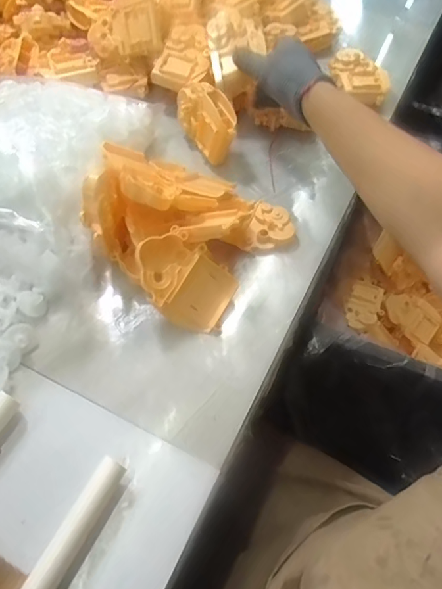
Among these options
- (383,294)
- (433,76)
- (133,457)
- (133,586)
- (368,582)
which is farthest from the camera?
(433,76)

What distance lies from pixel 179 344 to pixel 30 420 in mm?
141

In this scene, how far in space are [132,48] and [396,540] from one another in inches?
23.94

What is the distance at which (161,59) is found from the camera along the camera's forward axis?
57.8 cm

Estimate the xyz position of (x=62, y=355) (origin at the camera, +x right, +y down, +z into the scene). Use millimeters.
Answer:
(-145, 56, 408)

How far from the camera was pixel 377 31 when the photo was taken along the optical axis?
105.8 centimetres

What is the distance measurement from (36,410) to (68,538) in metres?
0.118

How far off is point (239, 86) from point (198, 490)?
0.455m

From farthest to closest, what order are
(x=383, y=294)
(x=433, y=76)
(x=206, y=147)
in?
(x=433, y=76) > (x=383, y=294) > (x=206, y=147)

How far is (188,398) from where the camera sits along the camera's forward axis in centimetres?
38.5

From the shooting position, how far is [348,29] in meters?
1.090

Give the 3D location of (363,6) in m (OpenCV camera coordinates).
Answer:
(0.328, -0.664, 1.025)

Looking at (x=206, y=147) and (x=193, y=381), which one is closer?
(x=193, y=381)

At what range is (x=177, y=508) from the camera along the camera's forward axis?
34.0 centimetres

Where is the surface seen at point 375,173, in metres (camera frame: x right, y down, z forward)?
(0.138, -0.108, 0.397)

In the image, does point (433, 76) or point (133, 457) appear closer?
point (133, 457)

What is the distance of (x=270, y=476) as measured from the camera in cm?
52.2

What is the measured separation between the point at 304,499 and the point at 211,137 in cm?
42.7

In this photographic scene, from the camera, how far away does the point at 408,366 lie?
1.628 ft

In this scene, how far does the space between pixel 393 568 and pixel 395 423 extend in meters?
0.339

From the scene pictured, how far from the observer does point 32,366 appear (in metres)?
0.399

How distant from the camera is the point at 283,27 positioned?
66.5cm

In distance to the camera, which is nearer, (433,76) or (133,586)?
(133,586)
